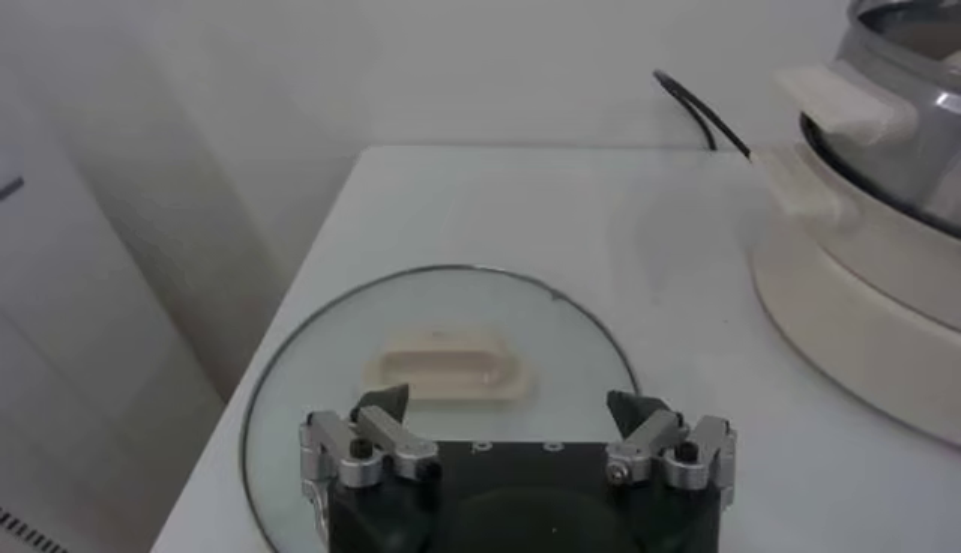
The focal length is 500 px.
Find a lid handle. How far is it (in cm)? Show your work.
Position in the image: (451, 368)
Endpoints: (365, 366), (529, 366)
Size in the image = 529 - 365 = 164 px
Real size ≈ 11.1 cm
Distance from the camera = focal length * real size / size in the image = 500 * 11.1 / 164 = 33.8 cm
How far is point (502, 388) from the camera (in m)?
0.333
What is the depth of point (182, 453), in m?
0.732
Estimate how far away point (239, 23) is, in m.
0.556
